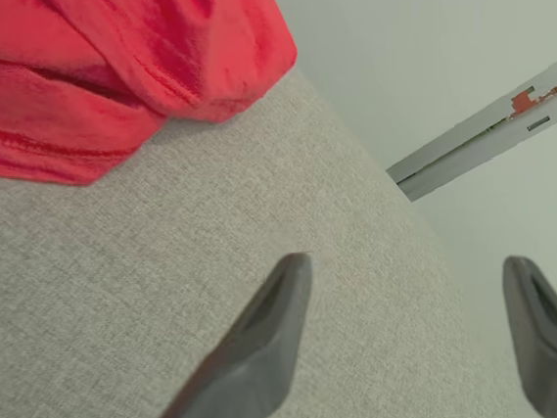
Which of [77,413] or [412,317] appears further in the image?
[412,317]

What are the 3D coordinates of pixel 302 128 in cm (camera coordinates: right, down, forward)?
(1.9, -5.9, 36.2)

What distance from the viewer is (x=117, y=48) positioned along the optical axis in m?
0.20

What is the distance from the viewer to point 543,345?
0.237 feet

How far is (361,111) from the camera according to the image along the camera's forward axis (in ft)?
2.43

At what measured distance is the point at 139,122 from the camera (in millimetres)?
222

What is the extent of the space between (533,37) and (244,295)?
58.3 centimetres

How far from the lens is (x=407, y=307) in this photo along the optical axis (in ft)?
1.10

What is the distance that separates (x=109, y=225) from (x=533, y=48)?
0.62 metres

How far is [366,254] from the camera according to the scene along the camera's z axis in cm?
33.1

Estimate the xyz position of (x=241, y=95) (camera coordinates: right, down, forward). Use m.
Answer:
(-0.017, -0.058, 0.259)

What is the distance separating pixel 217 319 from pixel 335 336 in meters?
0.07

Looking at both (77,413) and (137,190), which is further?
(137,190)

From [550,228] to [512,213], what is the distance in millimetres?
72

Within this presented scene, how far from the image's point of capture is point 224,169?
27.3 cm

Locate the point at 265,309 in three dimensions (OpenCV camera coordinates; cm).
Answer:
(-0.2, 1.9, 9.0)

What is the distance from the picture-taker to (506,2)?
0.60 metres

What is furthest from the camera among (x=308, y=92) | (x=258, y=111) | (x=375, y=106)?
(x=375, y=106)

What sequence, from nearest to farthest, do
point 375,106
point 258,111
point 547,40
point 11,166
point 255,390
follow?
point 255,390 < point 11,166 < point 258,111 < point 547,40 < point 375,106

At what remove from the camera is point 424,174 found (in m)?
0.77

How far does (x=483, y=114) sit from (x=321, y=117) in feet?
1.29

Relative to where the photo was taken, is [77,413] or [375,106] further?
[375,106]

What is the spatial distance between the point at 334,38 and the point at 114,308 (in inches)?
23.35
